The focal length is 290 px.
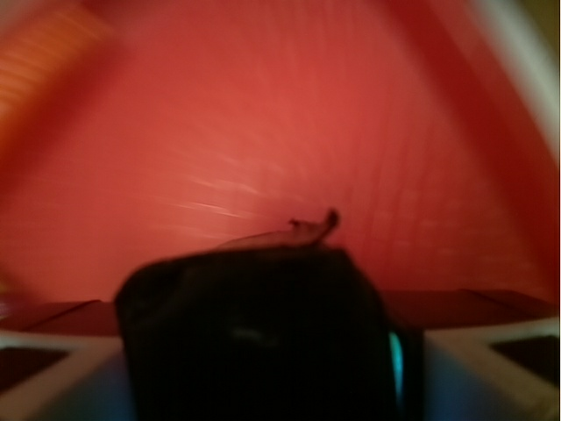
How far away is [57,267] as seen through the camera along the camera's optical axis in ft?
0.276

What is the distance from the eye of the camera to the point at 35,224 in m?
0.083

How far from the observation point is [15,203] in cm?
8.2

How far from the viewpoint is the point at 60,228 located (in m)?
0.084

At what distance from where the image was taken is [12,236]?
8.2 centimetres

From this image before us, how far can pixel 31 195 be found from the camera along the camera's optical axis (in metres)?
0.083

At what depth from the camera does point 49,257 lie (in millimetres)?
84

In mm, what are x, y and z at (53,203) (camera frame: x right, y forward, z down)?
(-65, 84, -4)

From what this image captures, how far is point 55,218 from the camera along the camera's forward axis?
0.084 metres

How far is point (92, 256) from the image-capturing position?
8.6 centimetres
